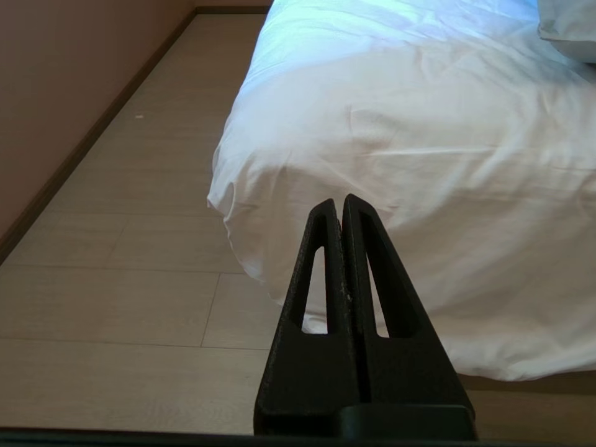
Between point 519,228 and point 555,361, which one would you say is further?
point 555,361

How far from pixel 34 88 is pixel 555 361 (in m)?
1.42

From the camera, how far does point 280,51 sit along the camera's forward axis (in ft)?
1.63

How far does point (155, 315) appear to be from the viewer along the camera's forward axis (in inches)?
35.96

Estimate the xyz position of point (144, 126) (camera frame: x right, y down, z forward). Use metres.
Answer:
(-0.560, -0.355, 1.477)

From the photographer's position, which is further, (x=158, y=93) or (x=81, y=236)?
(x=158, y=93)

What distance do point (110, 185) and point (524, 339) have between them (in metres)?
1.18

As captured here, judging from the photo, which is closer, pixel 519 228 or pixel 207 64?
pixel 519 228

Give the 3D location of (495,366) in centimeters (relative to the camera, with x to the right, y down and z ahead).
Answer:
(23.5, 17.0, 46.8)

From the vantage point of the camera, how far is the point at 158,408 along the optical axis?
76.3 cm

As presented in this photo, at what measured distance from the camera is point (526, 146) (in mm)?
355

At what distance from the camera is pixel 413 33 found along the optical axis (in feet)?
1.61

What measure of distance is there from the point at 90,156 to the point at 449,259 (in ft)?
4.31

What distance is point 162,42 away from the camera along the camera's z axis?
2.02m

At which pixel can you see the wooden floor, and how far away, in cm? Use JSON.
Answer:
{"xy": [93, 298], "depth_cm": 95.6}

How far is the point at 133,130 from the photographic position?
4.814ft

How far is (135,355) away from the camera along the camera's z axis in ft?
2.78

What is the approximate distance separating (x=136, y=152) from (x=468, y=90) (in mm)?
1207
